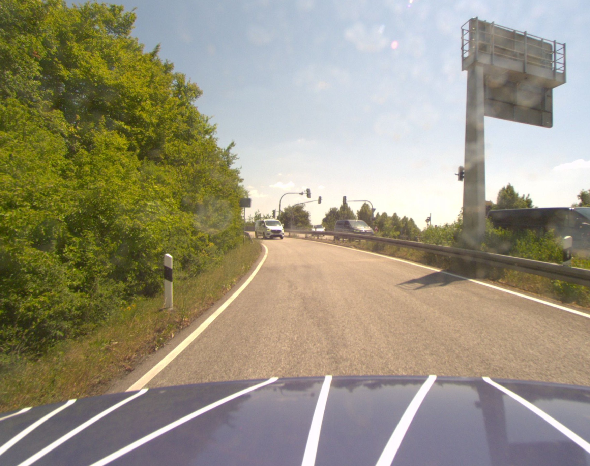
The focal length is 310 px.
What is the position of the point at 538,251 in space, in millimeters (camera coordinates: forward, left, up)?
(7355, -6418, -495)

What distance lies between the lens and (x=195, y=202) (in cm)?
1028

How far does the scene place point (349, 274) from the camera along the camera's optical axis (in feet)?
31.8

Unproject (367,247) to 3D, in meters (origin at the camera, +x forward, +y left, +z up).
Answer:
(16.88, -4.19, -0.78)

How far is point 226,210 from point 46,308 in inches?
304

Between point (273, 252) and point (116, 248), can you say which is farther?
point (273, 252)

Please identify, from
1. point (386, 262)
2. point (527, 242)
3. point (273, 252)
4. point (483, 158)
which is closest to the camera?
point (527, 242)

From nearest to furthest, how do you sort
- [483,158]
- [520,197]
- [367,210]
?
[483,158], [520,197], [367,210]

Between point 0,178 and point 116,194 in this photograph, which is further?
point 116,194

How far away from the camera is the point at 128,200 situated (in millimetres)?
6672

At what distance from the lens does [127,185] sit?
24.6 feet

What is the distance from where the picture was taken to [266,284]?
8.66 meters

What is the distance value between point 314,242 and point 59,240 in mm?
20541

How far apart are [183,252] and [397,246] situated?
860 cm

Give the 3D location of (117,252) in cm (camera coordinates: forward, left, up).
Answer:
(583, 305, -34)

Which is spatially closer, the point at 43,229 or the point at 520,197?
the point at 43,229

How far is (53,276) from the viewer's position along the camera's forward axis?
4.68m

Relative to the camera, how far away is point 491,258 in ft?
28.1

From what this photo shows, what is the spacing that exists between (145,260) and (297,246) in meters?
14.9

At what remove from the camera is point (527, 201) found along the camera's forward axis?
46.4m

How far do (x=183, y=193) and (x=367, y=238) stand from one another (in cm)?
1014

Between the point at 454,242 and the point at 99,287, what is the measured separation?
10.2 m

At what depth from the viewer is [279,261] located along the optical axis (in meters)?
13.4
